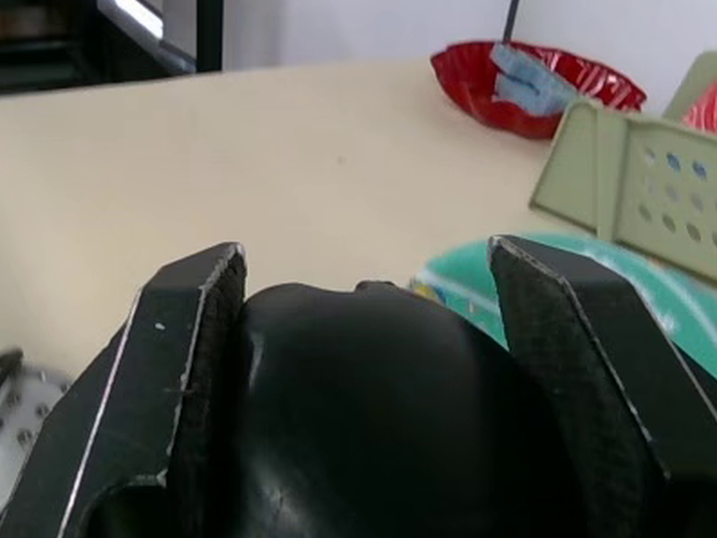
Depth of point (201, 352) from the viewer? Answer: 0.070m
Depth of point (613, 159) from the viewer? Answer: 0.537m
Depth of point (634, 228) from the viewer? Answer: 0.549m
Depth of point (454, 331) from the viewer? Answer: 0.085m
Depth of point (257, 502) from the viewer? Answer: 0.066m
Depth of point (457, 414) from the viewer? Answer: 0.074m
